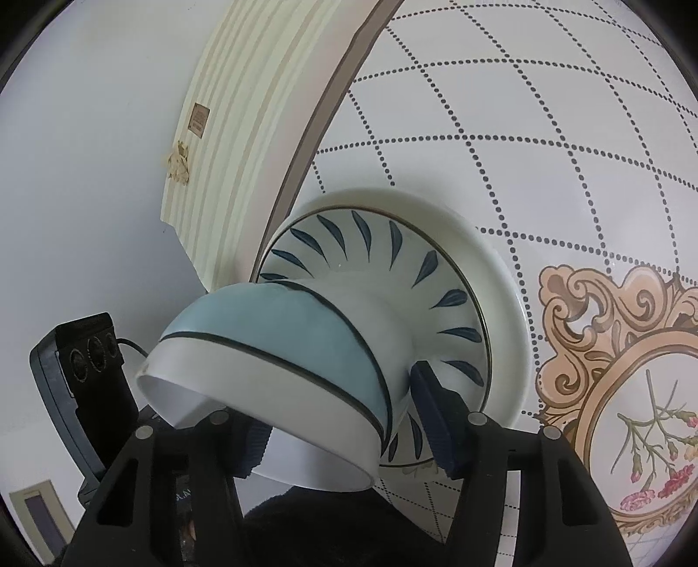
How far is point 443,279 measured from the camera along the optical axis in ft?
0.382

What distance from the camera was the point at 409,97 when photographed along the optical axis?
5.27 inches

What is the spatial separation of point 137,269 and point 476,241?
63.4 cm

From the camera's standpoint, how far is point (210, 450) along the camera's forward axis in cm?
5.9

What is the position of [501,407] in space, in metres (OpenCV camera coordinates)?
(0.072, 0.052, 0.104)

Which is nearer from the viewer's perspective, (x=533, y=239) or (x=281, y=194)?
(x=533, y=239)

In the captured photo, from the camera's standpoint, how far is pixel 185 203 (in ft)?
1.187

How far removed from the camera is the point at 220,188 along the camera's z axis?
28.4 cm

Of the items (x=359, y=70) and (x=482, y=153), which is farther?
(x=359, y=70)

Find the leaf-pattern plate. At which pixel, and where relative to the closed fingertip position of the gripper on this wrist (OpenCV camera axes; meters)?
(393, 262), offset (0.021, -0.053, 0.001)

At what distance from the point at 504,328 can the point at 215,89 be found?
42.3 cm

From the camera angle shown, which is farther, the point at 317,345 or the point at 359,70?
the point at 359,70

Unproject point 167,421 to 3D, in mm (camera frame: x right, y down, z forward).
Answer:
(-94, 65, 106)

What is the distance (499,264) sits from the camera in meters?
0.098

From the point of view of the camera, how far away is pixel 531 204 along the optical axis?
113 mm

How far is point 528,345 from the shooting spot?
9.5 centimetres

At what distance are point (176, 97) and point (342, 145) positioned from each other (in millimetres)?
378

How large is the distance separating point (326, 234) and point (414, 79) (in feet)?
0.393
